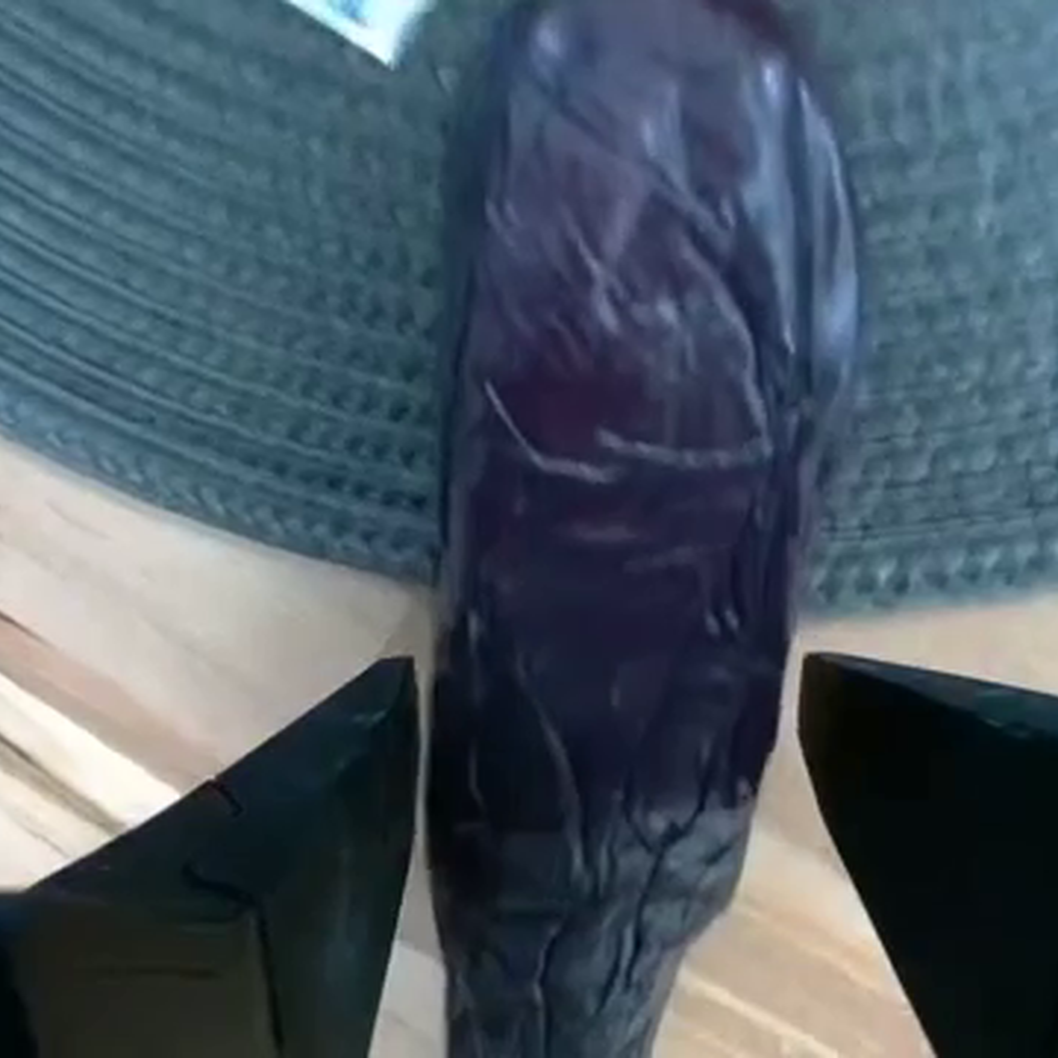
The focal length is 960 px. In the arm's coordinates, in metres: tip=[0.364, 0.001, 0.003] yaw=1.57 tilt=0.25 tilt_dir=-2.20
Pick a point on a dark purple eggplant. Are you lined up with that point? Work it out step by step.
Dark purple eggplant: at (642, 501)
Spot straight below the gripper: (621, 692)
Gap right in the image ≈ 0.003 m
Gap up in the image ≈ 0.025 m
Image right, in the arm's axes = (cos(yaw), sin(yaw)) = (cos(1.57), sin(1.57)) = (0.001, 1.000)
Image up, in the arm's axes = (-sin(yaw), cos(yaw)) = (-1.000, 0.001)
Move = gap right · image right + gap up · image up = 0.003 · (0.001, 1.000) + 0.025 · (-1.000, 0.001) = (-0.025, 0.003) m
New position = tip + move = (0.364, 0.001) + (-0.025, 0.003) = (0.339, 0.004) m
Distance to move = √((-0.025)² + 0.003²) = 0.025 m
Lined up (within 0.02 m)? 0.025 ≥ 0.02, so no
